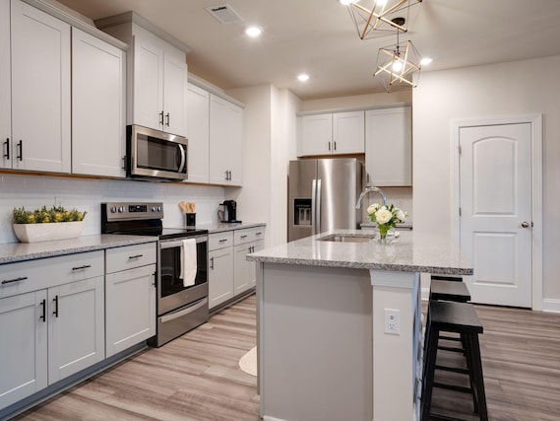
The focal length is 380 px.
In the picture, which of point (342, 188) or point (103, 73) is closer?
point (103, 73)

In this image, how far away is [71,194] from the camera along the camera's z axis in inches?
115

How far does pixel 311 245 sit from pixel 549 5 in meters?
2.71

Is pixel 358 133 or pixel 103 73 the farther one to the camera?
pixel 358 133

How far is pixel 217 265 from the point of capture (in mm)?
3806

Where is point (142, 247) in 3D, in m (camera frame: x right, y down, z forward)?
(-1.03, 0.28, 2.81)

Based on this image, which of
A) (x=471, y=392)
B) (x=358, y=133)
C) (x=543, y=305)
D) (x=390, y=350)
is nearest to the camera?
(x=390, y=350)

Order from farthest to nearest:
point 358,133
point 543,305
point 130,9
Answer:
point 358,133
point 543,305
point 130,9

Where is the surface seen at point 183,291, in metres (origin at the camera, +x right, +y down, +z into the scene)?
(-0.84, 0.70, 3.25)

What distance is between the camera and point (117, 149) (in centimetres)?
297

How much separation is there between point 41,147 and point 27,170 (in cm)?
18

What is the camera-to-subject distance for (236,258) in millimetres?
4199

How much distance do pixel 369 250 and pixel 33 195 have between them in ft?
7.62

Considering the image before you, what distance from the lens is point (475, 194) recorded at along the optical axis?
14.1 feet

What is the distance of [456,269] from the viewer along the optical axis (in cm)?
153

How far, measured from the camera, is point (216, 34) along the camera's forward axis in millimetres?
3443

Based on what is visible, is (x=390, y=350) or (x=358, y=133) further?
(x=358, y=133)

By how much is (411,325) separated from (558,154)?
3.50m

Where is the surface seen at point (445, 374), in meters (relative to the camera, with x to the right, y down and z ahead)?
(1.12, 1.11, 2.59)

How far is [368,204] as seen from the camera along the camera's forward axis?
5347 millimetres

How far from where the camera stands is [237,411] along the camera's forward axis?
6.86 feet

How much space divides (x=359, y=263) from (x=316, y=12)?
2287mm

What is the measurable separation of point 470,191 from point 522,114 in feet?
3.14
